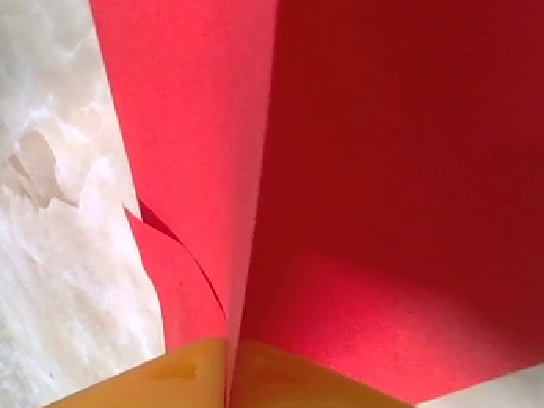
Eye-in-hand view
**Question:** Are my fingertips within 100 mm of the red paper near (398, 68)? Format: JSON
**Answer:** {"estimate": true}

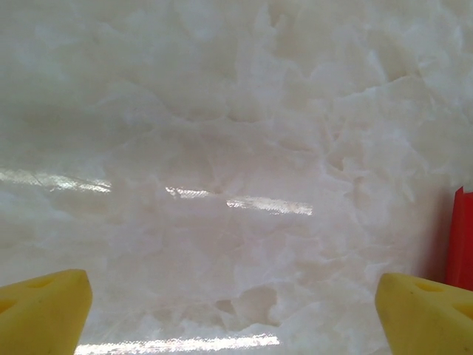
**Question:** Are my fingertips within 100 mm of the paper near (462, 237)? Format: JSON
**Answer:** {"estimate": false}

